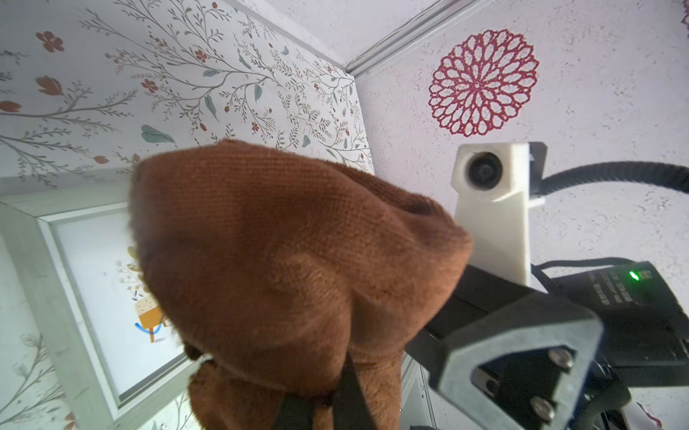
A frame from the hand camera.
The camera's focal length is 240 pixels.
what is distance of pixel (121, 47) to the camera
approx. 9.5 inches
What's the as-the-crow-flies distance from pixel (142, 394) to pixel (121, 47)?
approx. 12.2 inches
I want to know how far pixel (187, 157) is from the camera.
approx. 2.6 inches
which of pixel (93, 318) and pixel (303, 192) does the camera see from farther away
pixel (93, 318)
